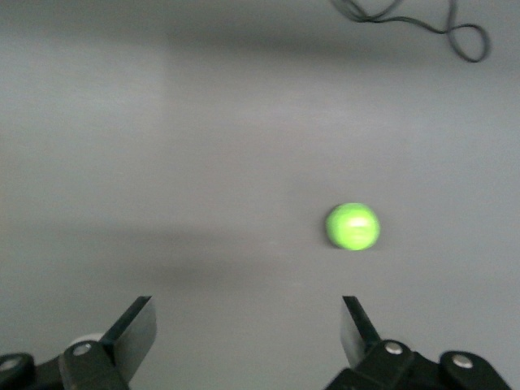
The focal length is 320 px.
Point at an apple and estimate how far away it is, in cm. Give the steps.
Location: (353, 227)
Endpoints: (325, 226), (379, 226)
Apparent size = 379 − 325 = 54 px
Actual size ≈ 8.4 cm
Depth = focal length × actual size / apparent size = 320 × 8.4 / 54 = 49.8 cm
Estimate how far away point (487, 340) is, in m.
0.572
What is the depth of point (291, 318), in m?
0.568
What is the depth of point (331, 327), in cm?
57.0
